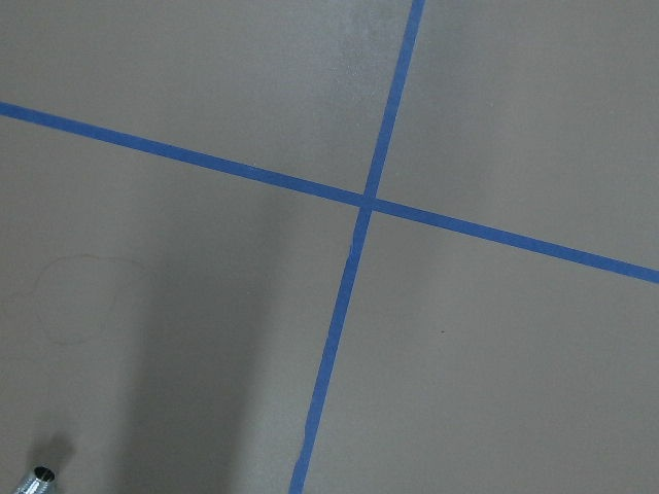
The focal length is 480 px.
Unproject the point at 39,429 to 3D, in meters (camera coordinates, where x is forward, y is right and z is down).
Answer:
(0.355, -0.217, 0.138)

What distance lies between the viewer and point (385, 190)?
378mm

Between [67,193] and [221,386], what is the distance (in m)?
0.19

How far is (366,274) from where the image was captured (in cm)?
37.3

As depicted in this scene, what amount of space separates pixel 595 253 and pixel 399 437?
215 millimetres

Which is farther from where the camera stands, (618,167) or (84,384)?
(618,167)

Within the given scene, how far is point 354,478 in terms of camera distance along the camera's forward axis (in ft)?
1.19

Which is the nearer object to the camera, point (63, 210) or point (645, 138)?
point (63, 210)

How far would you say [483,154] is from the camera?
38.3 cm

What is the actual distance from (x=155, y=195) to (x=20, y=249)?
11.1 cm

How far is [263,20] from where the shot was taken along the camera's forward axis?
0.38 m

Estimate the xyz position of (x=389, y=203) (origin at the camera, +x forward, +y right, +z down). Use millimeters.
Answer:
(378, 48, -33)

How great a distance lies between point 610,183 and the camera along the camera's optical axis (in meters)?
0.39

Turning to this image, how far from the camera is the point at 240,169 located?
1.227ft

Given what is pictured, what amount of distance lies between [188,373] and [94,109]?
21.9 centimetres

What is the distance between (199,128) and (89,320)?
171 mm

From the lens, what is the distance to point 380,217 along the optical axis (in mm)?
377

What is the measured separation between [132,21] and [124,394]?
29.3 cm

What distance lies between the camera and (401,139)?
0.38 metres

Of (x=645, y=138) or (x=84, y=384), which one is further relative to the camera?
(x=645, y=138)

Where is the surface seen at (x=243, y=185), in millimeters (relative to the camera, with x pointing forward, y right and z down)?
(374, -68, -47)
